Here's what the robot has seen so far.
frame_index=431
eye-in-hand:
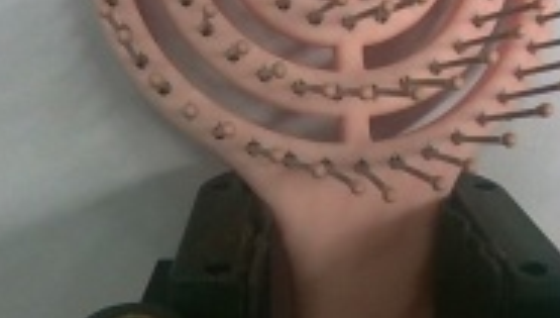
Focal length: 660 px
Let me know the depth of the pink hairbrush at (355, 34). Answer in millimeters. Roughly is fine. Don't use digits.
eighty-four millimetres
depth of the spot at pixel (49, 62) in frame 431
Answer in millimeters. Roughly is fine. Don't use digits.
one hundred two millimetres
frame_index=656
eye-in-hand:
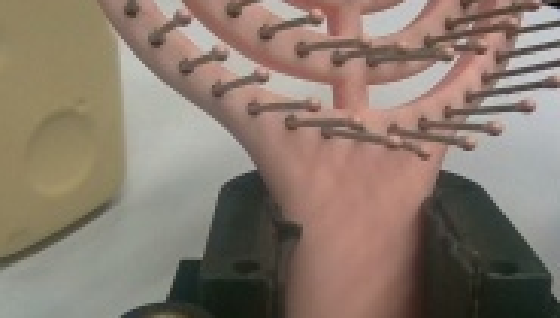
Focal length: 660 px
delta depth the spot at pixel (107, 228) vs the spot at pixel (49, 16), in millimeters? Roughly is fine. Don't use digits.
fifty-six millimetres
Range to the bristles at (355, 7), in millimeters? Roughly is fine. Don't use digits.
eighty-seven millimetres
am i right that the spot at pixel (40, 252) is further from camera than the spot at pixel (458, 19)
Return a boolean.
true
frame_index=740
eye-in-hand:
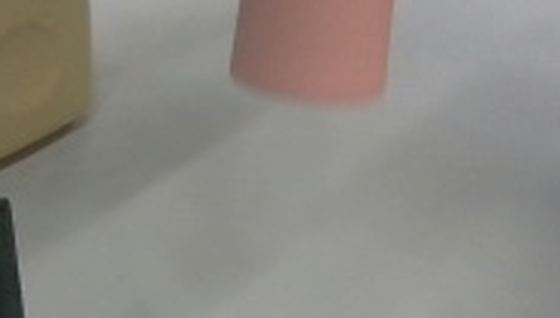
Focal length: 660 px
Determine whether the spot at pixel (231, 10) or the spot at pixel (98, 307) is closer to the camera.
the spot at pixel (98, 307)
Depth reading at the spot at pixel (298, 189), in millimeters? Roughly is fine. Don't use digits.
two hundred seventy-one millimetres
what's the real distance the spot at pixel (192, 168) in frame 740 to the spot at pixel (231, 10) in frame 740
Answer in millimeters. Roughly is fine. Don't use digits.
one hundred forty-seven millimetres
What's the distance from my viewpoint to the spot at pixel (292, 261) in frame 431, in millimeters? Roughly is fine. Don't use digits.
eighty-five millimetres
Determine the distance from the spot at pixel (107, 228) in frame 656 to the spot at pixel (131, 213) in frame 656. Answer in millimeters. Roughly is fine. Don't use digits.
thirteen millimetres
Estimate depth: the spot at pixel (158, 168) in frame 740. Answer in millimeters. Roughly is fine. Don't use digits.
two hundred sixty-nine millimetres
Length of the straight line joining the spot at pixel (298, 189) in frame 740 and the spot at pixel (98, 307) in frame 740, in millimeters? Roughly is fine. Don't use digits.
ninety-six millimetres
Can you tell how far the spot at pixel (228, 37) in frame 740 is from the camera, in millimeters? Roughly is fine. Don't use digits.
three hundred sixty-two millimetres
